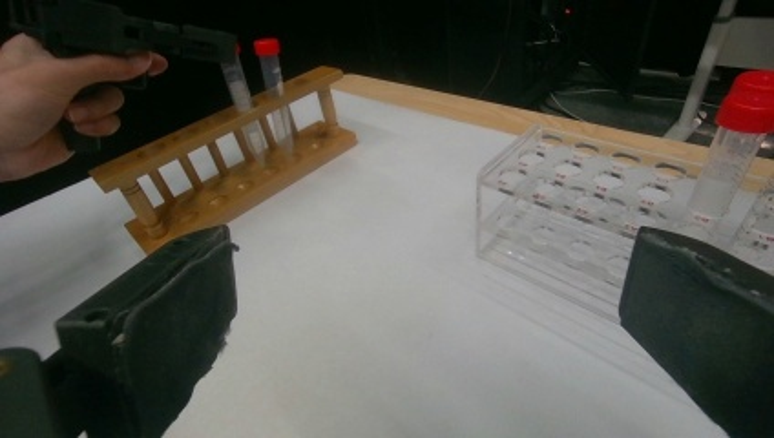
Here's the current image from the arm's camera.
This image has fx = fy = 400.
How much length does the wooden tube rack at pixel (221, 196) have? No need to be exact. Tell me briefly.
The estimated length of the wooden tube rack at pixel (221, 196) is 8 inches.
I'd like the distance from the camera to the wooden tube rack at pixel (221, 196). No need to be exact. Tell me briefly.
In camera coordinates, the wooden tube rack at pixel (221, 196) has a depth of 15 inches.
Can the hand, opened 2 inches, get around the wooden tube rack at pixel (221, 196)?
no
